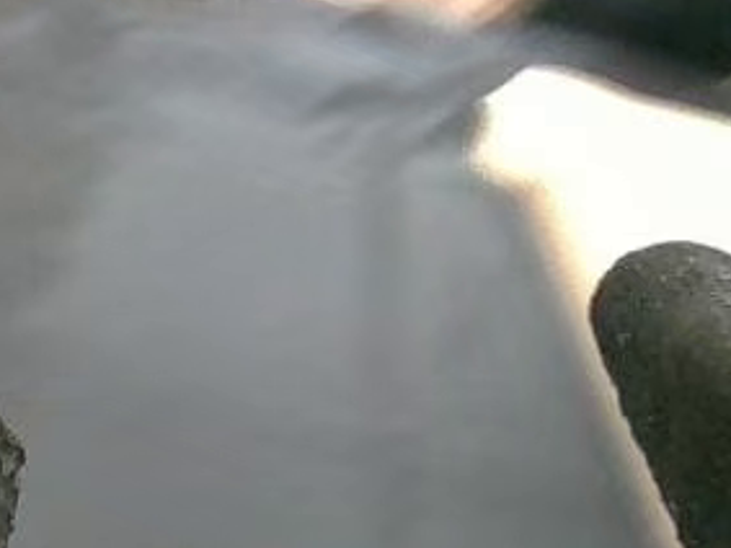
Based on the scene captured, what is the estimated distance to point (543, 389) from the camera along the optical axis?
373 mm

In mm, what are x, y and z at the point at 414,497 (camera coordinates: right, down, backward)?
(14, 62, -293)

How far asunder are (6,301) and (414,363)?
5.36 inches

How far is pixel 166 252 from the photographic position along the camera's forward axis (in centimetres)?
38.5

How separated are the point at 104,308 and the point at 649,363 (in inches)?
10.31

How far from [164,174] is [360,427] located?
0.181 meters

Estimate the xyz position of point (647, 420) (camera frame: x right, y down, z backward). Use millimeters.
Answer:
(26, 13, -98)

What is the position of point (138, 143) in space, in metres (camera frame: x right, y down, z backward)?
(-0.101, -0.059, -0.472)

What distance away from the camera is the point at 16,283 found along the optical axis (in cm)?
33.4

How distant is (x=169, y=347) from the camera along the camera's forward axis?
32.5 cm

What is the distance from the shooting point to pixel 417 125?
1.966 feet

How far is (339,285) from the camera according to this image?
1.317 feet

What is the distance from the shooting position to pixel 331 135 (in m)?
0.554

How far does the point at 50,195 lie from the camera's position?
1.306 feet

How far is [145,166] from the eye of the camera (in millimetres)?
450
